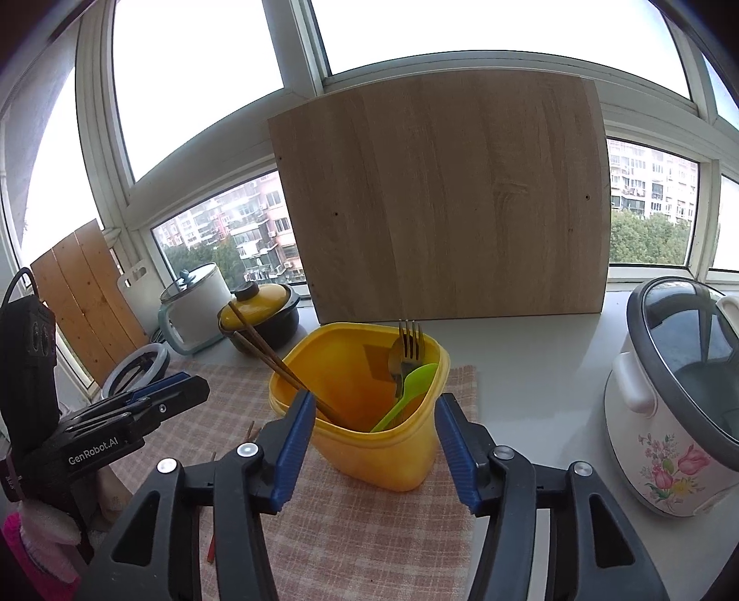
What's the range from the camera to the point at (318, 290) (m)? Format: JSON

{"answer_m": 0.528}

The point at (485, 297) is it farther from camera than the point at (436, 159)? Format: JSON

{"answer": true}

Of the point at (291, 368) and the point at (367, 306), which lies nearer to the camera? Format: JSON

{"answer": "point at (291, 368)"}

How far from the camera would you say the point at (229, 250) is (m)? Format: JSON

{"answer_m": 0.680}

does the camera sit more than 0.3 metres from the point at (285, 290)
Format: JSON

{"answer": true}

